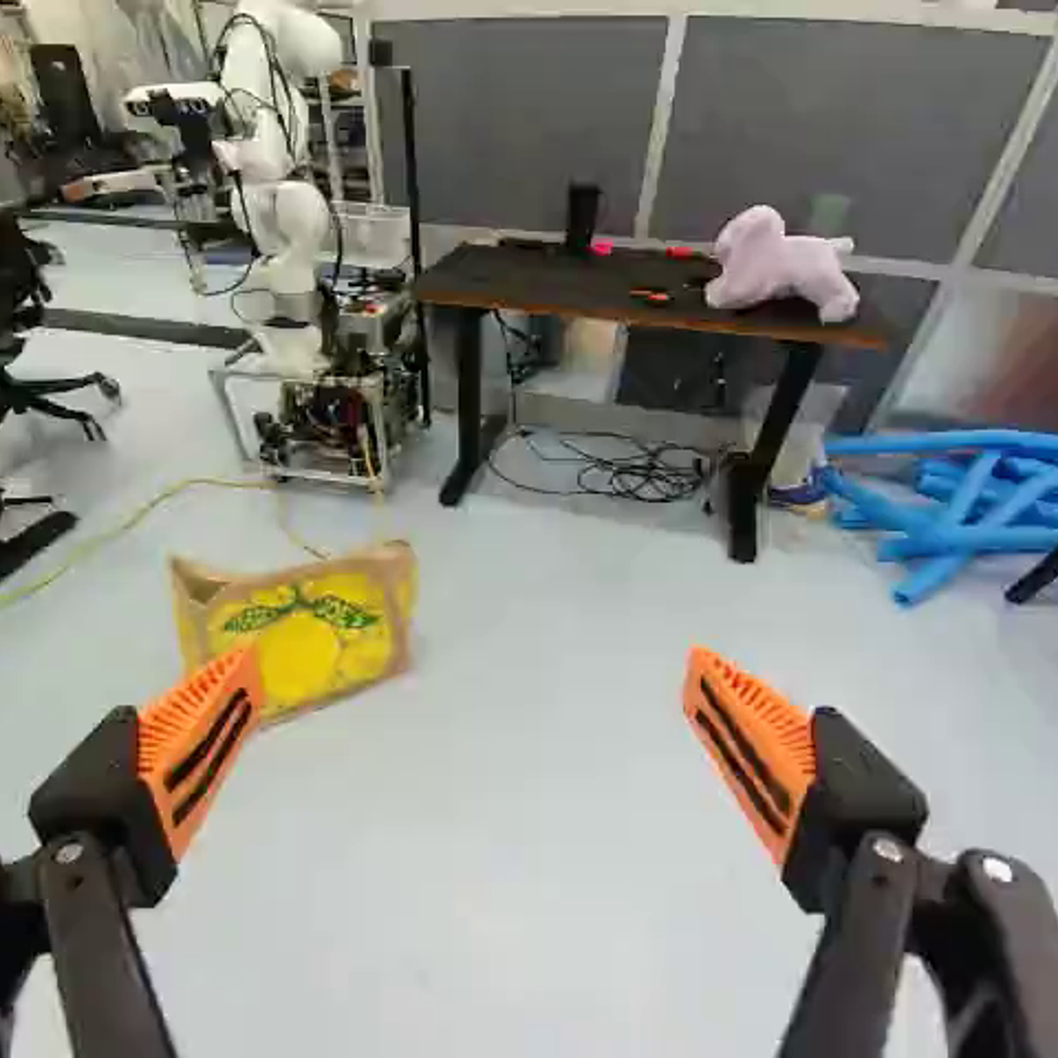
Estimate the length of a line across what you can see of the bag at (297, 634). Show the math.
Physical size ≈ 42.5 cm
Edge pixels: (179, 643), (407, 626)
Size in pixels = √((407 − 179)² + (643 − 626)²) = 229 px
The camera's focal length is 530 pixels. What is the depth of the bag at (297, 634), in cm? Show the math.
Distance from the camera = focal length × physical size ÷ size in pixels = 530 × 42.5 ÷ 229 = 98.4 cm
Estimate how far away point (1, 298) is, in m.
1.485
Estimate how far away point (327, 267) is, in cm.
134.3
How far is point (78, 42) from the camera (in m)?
5.264
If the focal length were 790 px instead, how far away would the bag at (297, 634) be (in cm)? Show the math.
Distance from the camera = focal length × physical size ÷ size in pixels = 790 × 42.5 ÷ 229 = 146.6 cm
